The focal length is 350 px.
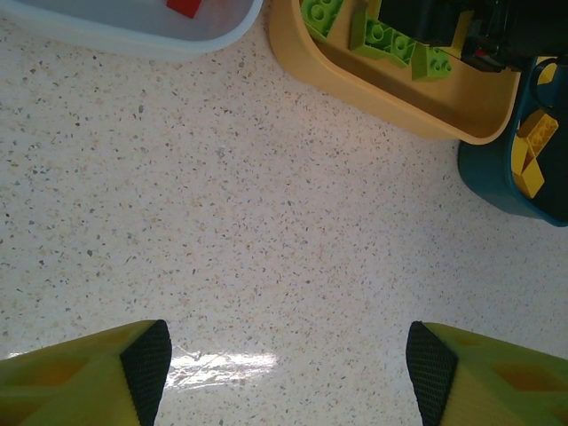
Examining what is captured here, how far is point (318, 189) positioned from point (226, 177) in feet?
0.28

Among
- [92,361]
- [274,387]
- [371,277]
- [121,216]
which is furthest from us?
[371,277]

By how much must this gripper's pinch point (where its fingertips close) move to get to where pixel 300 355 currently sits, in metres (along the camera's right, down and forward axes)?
(0.014, 0.097, 0.222)

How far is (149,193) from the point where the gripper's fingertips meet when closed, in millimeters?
189

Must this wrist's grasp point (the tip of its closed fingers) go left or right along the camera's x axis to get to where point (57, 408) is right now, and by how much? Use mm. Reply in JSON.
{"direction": "left", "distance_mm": 36}

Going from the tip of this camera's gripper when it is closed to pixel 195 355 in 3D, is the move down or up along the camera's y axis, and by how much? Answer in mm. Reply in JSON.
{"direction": "down", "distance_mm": 79}

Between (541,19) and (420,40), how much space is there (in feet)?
0.21

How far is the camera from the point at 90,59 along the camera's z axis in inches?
8.86

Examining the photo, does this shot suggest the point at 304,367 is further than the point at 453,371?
Yes

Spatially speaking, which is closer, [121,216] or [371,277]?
[121,216]

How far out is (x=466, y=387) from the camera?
65 mm

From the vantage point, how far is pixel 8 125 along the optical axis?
209 millimetres

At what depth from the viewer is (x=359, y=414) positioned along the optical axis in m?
0.35

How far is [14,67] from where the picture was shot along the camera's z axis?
20.8 centimetres

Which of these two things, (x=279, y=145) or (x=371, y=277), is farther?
(x=371, y=277)

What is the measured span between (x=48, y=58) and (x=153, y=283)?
163 millimetres

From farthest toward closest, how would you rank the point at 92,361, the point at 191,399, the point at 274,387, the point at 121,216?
the point at 274,387
the point at 191,399
the point at 121,216
the point at 92,361

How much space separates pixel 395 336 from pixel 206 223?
24.0 cm

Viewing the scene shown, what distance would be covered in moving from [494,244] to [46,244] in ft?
1.55

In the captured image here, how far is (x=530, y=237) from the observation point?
0.47m

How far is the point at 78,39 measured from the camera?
0.624ft

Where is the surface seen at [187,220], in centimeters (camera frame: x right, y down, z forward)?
(-7.3, 0.6, 26.1)

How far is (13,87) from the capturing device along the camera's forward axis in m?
0.21

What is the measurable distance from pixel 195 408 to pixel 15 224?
7.42 inches

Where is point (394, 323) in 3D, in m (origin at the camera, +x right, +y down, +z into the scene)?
(0.117, 0.118, 0.365)

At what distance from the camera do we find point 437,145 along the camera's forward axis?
374 mm

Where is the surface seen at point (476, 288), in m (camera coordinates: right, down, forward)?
(0.238, 0.094, 0.424)
